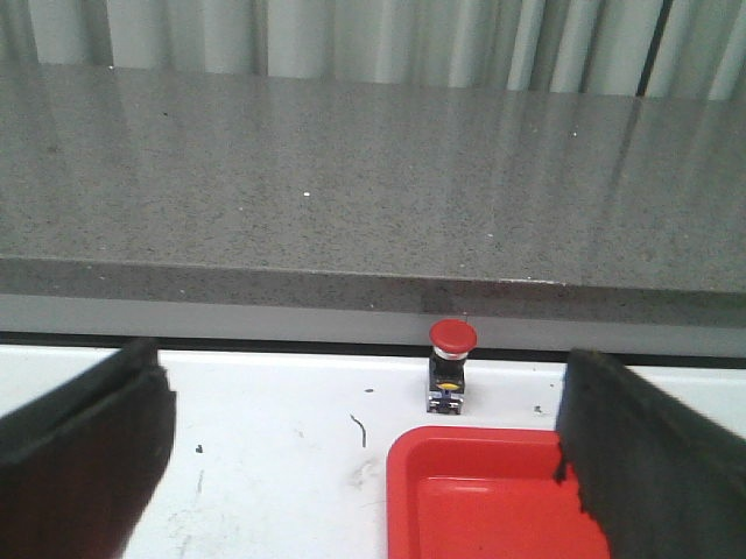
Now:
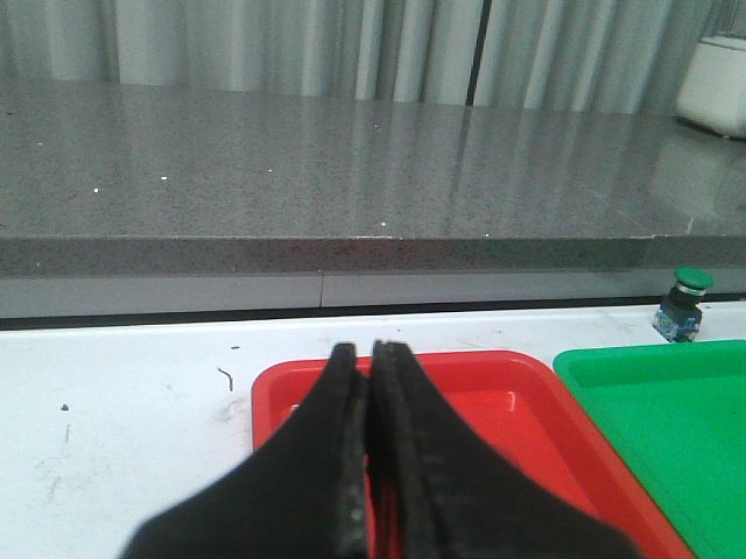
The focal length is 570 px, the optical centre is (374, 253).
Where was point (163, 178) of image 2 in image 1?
[306, 195]
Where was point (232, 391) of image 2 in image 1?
[365, 448]
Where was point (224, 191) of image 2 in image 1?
[365, 212]
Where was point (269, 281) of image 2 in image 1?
[409, 319]
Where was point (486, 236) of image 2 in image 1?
[672, 287]
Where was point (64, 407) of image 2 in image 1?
[199, 448]
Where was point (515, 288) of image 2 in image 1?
[702, 345]
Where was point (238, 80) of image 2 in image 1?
[384, 70]
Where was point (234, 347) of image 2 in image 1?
[369, 390]
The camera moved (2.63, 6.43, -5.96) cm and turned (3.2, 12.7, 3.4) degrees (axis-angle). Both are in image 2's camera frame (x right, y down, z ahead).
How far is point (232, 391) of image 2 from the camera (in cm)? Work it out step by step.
Same point in image 1: (365, 448)
Lens distortion: small
Corrected for the turn = (365, 448) rotated by (-3.2, -12.7, -3.4) degrees = (248, 494)
Disparity in y = 494 - 391 = 103 px
Pixels from centre = 494 - 253 = 241 px
Depth = (focal length * move down - pixels from centre * move ahead) / disparity = (570 * 6.43 - 241 * (-5.96)) / 103 = (3665.1 - (-1436.36)) / 103 = 5101.46 / 103 = 49.5 cm
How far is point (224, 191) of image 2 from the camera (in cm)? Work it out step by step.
Same point in image 1: (365, 212)
Lens distortion: small
Corrected for the turn = (365, 212) rotated by (-3.2, -12.7, -3.4) degrees = (235, 248)
Disparity in y = 248 - 191 = 57 px
Pixels from centre = 248 - 253 = -5 px
Depth = (focal length * move down - pixels from centre * move ahead) / disparity = (570 * 6.43 - (-5) * (-5.96)) / 57 = (3665.1 - 29.8) / 57 = 3635.3 / 57 = 63.8 cm
